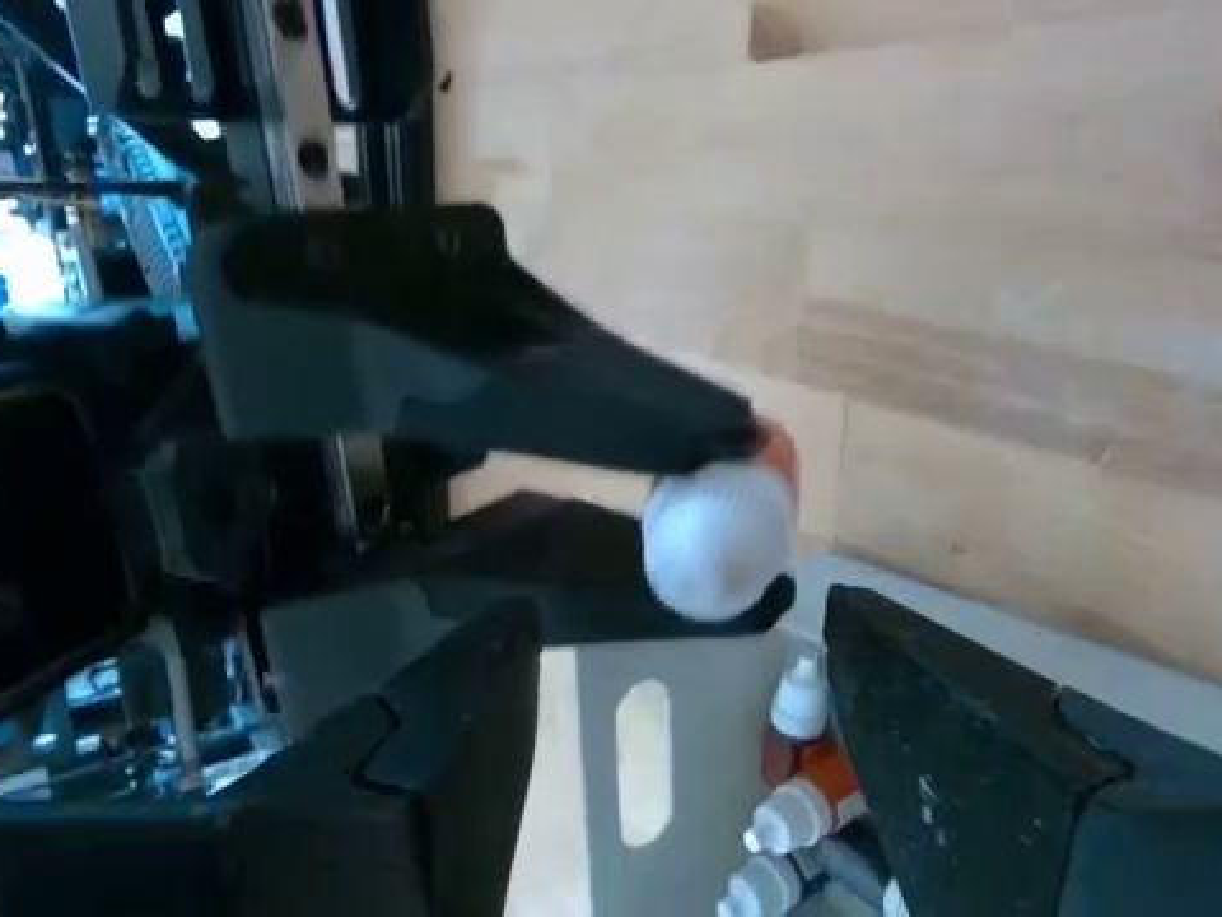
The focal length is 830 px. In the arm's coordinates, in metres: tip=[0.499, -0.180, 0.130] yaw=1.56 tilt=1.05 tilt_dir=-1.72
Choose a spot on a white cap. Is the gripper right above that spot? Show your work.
White cap: pixel (721, 510)
Going straight down, the gripper lands at: (675, 611)
Gap right in the picture ≈ 0.016 m
Gap up in the picture ≈ 0.019 m
Picture right, in the arm's axes = (cos(yaw), sin(yaw)) = (cos(1.56), sin(1.56)) = (0.011, 1.000)
Picture up, in the arm's axes = (-sin(yaw), cos(yaw)) = (-1.000, 0.011)
Move = gap right × picture right + gap up × picture up = 0.016 × (0.011, 1.000) + 0.019 × (-1.000, 0.011) = (-0.019, 0.016) m
Goal = tip + move = (0.499, -0.180) + (-0.019, 0.016) = (0.480, -0.164) m
Distance to move = √((-0.019)² + 0.016²) = 0.025 m
Lined up (within 0.02 m)? 0.025 ≥ 0.02, so no
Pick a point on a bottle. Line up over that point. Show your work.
Bottle: pixel (800, 734)
Going straight down, the gripper lands at: (675, 611)
Gap right in the picture ≈ -0.079 m, ignoring height (the point only appears right of the landing spot because of the viewpoint)
Gap up in the picture ≈ -0.091 m
Picture right, in the arm's axes = (cos(yaw), sin(yaw)) = (cos(1.56), sin(1.56)) = (0.011, 1.000)
Picture up, in the arm's axes = (-sin(yaw), cos(yaw)) = (-1.000, 0.011)
Move = gap right × picture right + gap up × picture up = -0.079 × (0.011, 1.000) + (-0.091) × (-1.000, 0.011) = (0.090, -0.080) m
Goal = tip + move = (0.499, -0.180) + (0.090, -0.080) = (0.589, -0.260) m
Distance to move = √(0.090² + (-0.080)²) = 0.120 m
Lined up before moving (within 0.02 m)? 0.120 ≥ 0.02, so no
